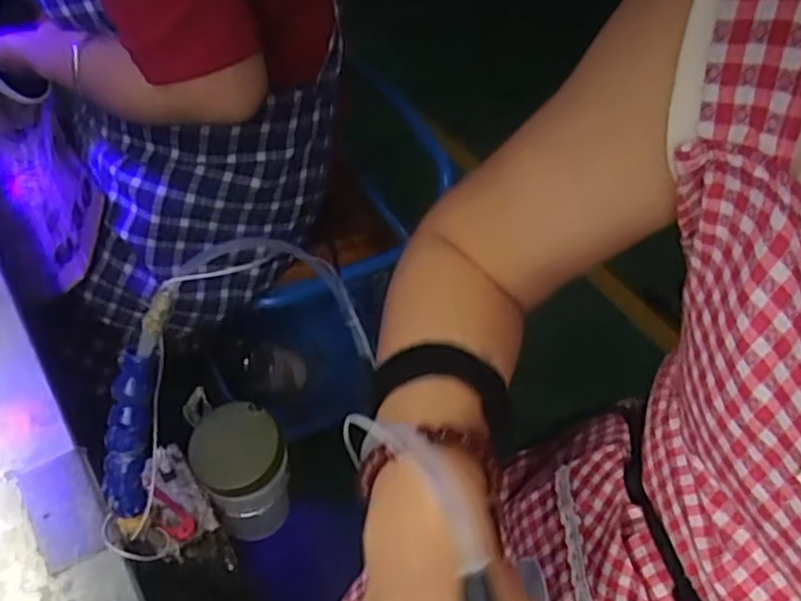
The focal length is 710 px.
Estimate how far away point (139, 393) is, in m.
0.444
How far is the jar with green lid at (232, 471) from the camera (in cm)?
59.2
